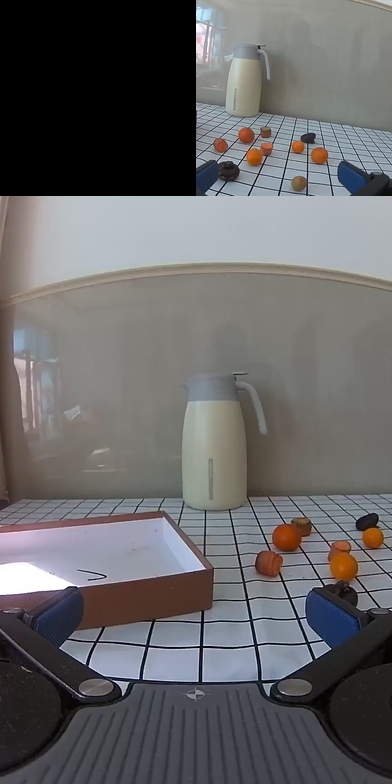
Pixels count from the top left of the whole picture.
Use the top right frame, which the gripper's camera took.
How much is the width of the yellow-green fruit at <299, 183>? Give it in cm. Roughly 2.7 cm
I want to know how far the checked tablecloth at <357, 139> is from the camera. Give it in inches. Roughly 23.2 in
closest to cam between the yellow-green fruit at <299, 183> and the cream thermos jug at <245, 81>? The yellow-green fruit
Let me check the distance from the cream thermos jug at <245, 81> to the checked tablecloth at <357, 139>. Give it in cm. Roughly 44.0 cm
